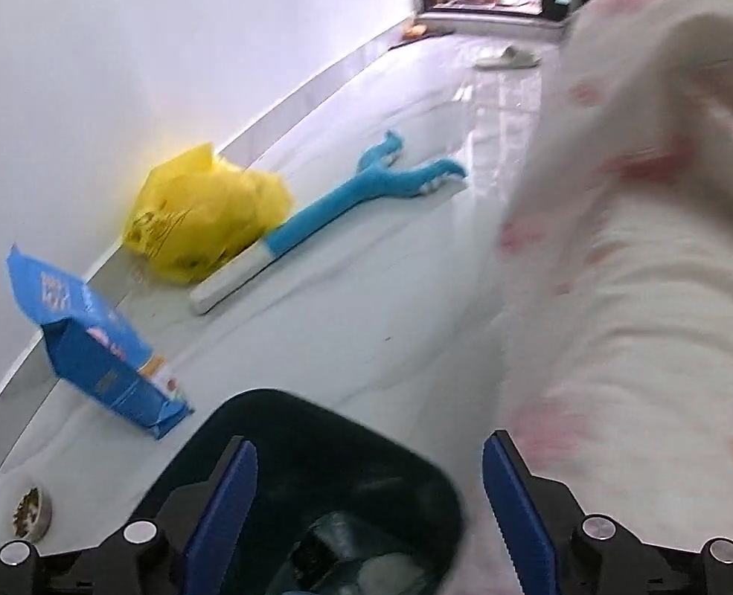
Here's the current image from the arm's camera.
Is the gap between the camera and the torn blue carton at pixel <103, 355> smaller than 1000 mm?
yes
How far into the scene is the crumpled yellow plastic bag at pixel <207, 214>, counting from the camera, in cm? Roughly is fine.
roughly 82 cm
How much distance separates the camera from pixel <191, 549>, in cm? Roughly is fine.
roughly 7 cm
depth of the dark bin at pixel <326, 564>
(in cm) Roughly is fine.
roughly 47 cm
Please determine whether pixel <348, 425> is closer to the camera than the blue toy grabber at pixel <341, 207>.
yes
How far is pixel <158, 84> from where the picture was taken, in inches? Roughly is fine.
roughly 34 in
